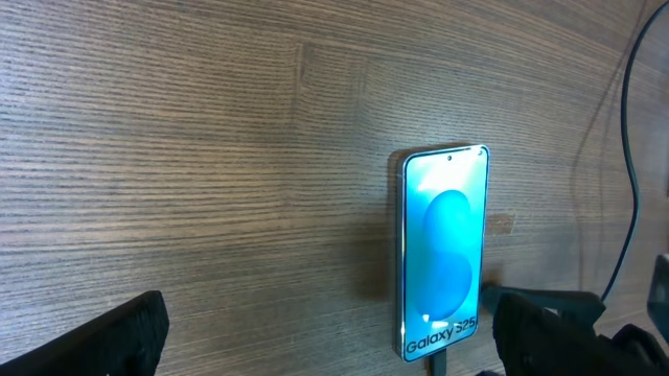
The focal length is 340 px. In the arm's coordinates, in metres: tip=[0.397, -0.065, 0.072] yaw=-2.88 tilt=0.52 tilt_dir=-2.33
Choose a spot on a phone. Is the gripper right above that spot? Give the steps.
Phone: pixel (442, 182)
Going straight down, the gripper lands at: (258, 225)
Gap right in the image ≈ 0.114 m
Gap up in the image ≈ 0.016 m
Image right, in the arm's axes = (cos(yaw), sin(yaw)) = (cos(-2.88), sin(-2.88)) = (-0.966, -0.259)
Image up, in the arm's axes = (-sin(yaw), cos(yaw)) = (0.259, -0.966)
Move = gap right × image right + gap up × image up = 0.114 × (-0.966, -0.259) + 0.016 × (0.259, -0.966) = (-0.106, -0.045) m
New position = tip + move = (0.397, -0.065) + (-0.106, -0.045) = (0.291, -0.110) m
Length of the move = √((-0.106)² + (-0.045)²) = 0.115 m
Lined up (within 0.02 m)? 0.115 ≥ 0.02, so no
